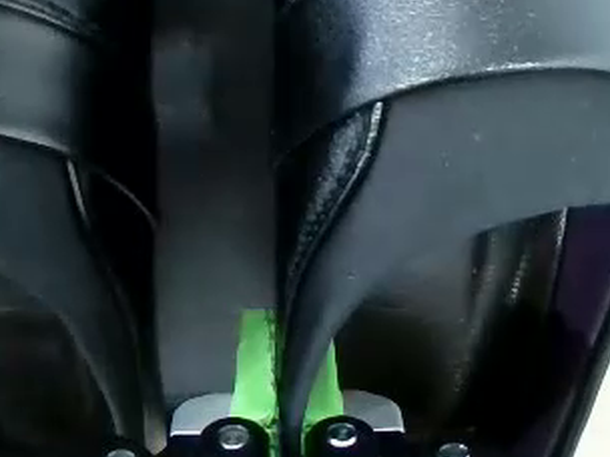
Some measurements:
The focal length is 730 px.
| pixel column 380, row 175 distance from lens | 9.7 cm |
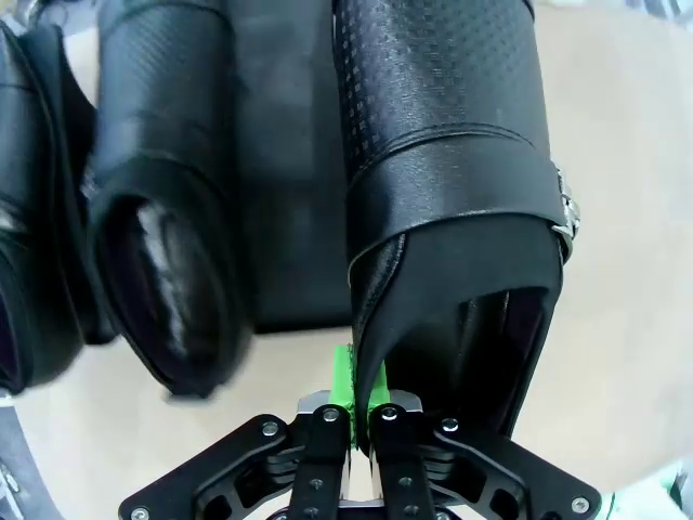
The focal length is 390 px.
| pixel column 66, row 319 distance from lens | 21.8 cm |
